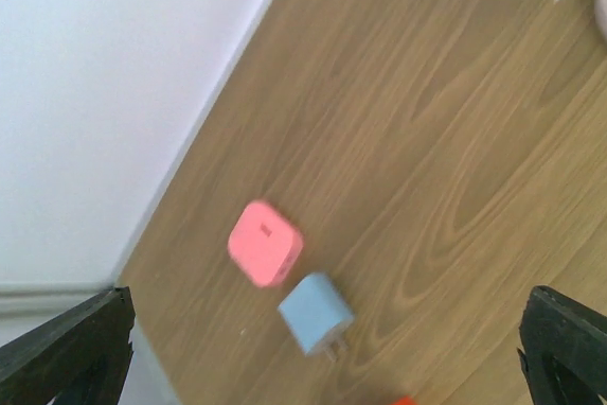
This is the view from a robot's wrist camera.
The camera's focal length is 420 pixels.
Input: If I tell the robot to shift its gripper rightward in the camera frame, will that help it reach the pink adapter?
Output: no
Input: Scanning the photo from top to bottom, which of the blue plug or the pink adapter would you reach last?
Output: the blue plug
